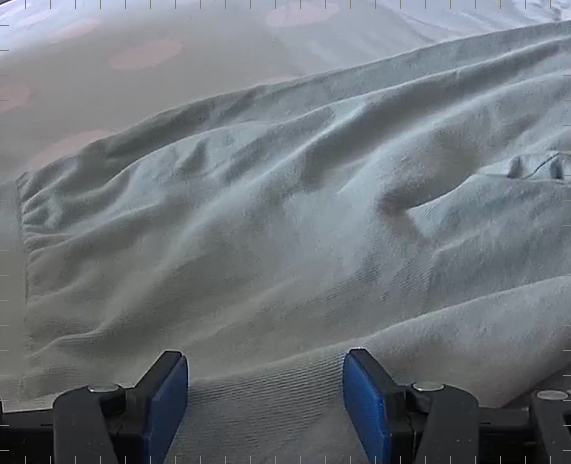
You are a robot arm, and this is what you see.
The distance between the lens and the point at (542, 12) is 45.2 centimetres.
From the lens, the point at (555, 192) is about 24.2 centimetres away.
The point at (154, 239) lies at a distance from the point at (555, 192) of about 19.2 centimetres.
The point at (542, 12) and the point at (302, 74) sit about 24.1 centimetres from each other.
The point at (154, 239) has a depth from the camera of 27.0 centimetres.
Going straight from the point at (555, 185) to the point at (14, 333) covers 26.0 centimetres.
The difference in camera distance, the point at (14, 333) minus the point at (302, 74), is -17.3 centimetres.
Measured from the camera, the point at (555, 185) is 24.5 centimetres away.
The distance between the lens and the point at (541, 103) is 32.5 centimetres.
